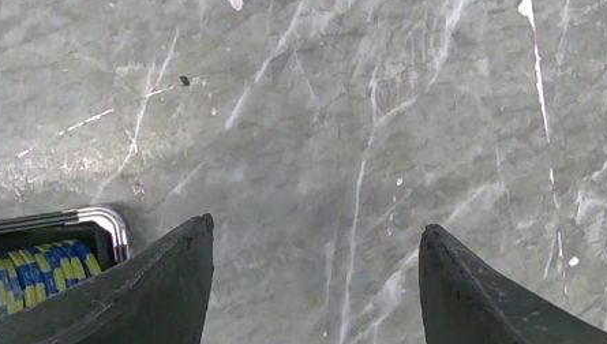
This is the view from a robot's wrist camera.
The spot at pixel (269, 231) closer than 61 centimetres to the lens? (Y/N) Y
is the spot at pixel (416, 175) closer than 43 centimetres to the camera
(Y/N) Y
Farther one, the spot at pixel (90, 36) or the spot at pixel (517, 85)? the spot at pixel (517, 85)
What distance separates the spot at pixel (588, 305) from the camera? about 36.4 centimetres
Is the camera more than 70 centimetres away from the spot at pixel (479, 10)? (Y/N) N
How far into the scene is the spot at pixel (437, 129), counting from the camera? about 34.3 centimetres
